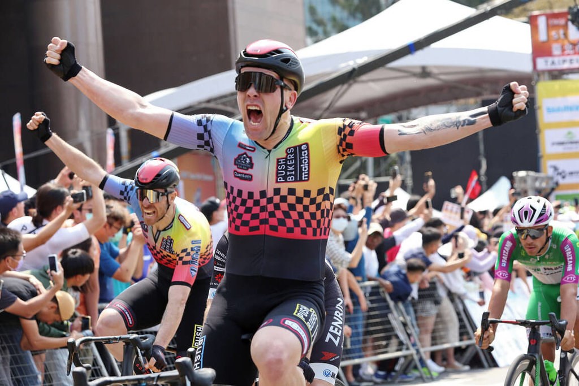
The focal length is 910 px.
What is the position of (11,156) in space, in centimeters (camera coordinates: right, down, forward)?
(-733, -95, 2402)

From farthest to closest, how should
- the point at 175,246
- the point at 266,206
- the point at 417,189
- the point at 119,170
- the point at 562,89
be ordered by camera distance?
the point at 417,189 > the point at 562,89 > the point at 119,170 > the point at 175,246 > the point at 266,206

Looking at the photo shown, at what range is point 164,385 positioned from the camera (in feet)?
14.1

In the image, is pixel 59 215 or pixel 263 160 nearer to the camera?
pixel 263 160

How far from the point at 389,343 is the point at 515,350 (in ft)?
8.23

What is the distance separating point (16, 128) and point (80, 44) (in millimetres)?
9627

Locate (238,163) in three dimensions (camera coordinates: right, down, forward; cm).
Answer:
(-26, -15, 459)

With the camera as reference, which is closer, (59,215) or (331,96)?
(59,215)

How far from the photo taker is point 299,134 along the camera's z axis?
182 inches

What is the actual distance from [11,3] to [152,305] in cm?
2041

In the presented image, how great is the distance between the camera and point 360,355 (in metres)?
10.9

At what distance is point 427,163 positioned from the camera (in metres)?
22.9

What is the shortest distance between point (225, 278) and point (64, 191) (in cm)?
358

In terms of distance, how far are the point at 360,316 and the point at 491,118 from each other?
6921 mm

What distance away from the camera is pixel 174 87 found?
87.9 ft

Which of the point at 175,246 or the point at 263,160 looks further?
the point at 175,246

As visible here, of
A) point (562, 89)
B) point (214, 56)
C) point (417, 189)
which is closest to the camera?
point (562, 89)

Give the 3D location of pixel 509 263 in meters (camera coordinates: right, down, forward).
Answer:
(1.84, 0.59, 7.62)

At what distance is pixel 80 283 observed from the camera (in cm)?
777

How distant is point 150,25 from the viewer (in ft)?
87.5

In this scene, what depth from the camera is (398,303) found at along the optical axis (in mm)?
11586

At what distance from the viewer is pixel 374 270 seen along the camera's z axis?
1138 centimetres

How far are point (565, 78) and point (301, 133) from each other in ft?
58.1
